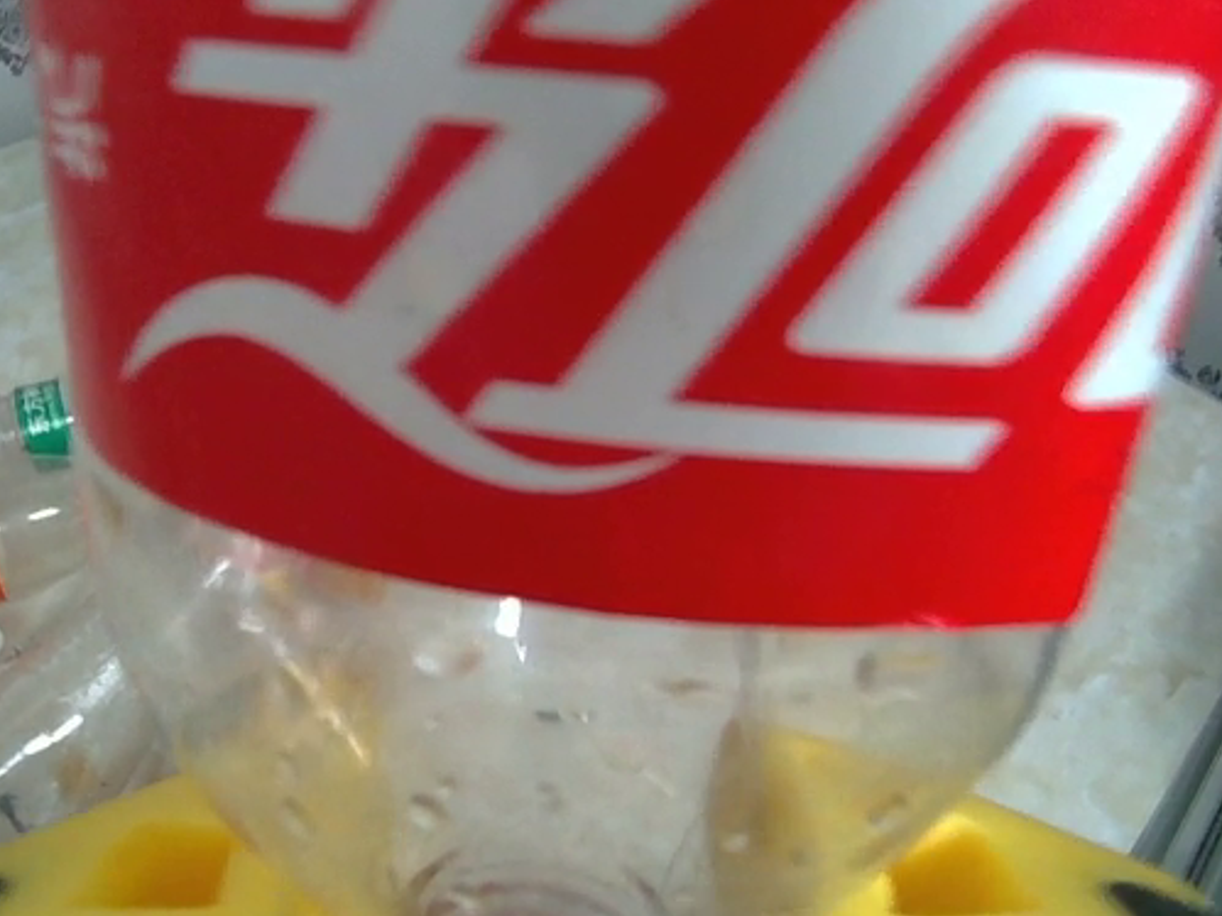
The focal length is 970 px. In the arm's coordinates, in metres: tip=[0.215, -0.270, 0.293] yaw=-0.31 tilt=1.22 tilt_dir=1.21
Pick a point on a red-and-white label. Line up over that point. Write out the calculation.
Red-and-white label: at (615, 224)
Spot straight below the gripper: (550, 781)
Gap right in the image ≈ -0.006 m, ignoring height (the point only appears right of the landing spot because of the viewpoint)
Gap up in the image ≈ -0.002 m
Image right, in the arm's axes = (cos(yaw), sin(yaw)) = (cos(-0.31), sin(-0.31)) = (0.952, -0.305)
Image up, in the arm's axes = (-sin(yaw), cos(yaw)) = (0.305, 0.952)
Move = gap right * image right + gap up * image up = -0.006 * (0.952, -0.305) + (-0.002) * (0.305, 0.952) = (-0.006, 0.000) m
New position = tip + move = (0.215, -0.270) + (-0.006, 0.000) = (0.209, -0.270) m
Distance to move = sqrt((-0.006)^2 + 0.000^2) = 0.006 m
Lined up already (within 0.02 m)? 0.006 < 0.02, so yes
